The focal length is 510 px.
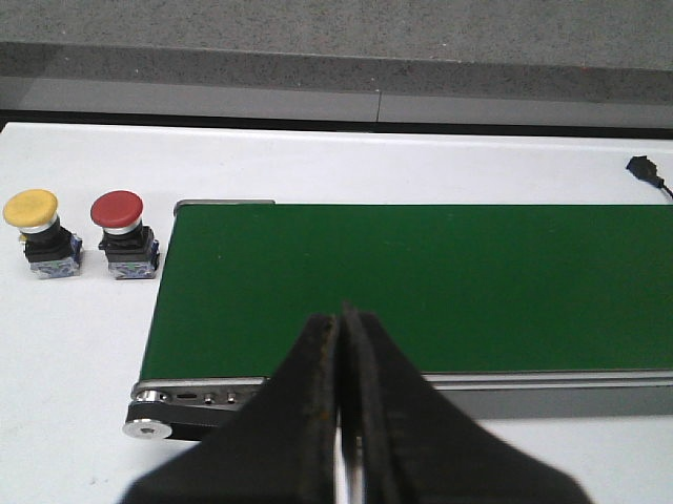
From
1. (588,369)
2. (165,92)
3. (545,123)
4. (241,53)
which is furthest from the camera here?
(545,123)

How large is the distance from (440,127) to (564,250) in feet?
0.827

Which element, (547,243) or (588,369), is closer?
(588,369)

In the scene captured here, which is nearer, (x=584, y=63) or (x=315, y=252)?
(x=315, y=252)

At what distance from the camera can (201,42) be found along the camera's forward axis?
52.7 cm

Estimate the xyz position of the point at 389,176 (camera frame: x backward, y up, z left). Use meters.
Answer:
(-0.551, 0.055, -0.056)

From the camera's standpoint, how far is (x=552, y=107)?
588 millimetres

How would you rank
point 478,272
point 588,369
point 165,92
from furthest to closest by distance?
point 165,92
point 478,272
point 588,369

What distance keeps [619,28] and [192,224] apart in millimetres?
527

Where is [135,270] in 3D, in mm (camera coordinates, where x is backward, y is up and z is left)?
(-436, -35, 170)

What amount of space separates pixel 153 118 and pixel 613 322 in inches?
19.62

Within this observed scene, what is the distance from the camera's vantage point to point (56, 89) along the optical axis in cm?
55.8

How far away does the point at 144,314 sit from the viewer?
42.4 centimetres

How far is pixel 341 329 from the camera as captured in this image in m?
0.119

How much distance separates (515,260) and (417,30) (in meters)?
0.303

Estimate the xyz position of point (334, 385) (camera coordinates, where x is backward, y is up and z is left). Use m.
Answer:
(-0.098, -0.030, 0.000)

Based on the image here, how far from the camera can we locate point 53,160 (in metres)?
0.540

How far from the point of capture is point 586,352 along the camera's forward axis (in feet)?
1.120

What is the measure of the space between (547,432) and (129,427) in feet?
0.919

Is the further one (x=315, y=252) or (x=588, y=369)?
(x=315, y=252)

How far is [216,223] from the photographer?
402mm

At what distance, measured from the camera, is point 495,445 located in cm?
6.4

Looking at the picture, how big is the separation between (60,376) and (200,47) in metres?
0.328
